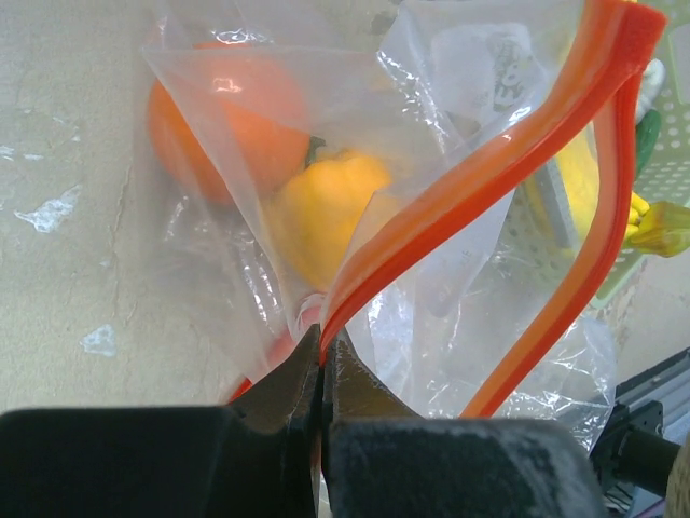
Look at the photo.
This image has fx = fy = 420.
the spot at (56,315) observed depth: 21.2 cm.
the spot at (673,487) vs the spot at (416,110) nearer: The spot at (416,110).
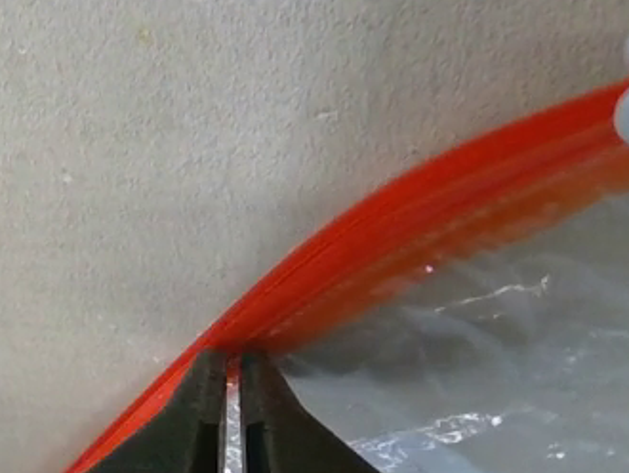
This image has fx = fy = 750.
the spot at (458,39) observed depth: 10.6 cm.
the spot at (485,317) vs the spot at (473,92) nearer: The spot at (473,92).
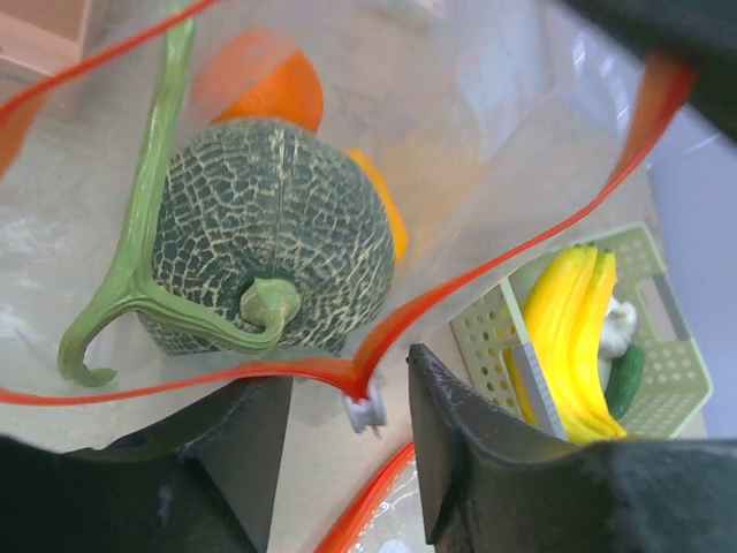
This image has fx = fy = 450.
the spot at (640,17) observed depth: 9.3 cm.
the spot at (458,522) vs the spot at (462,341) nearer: The spot at (458,522).
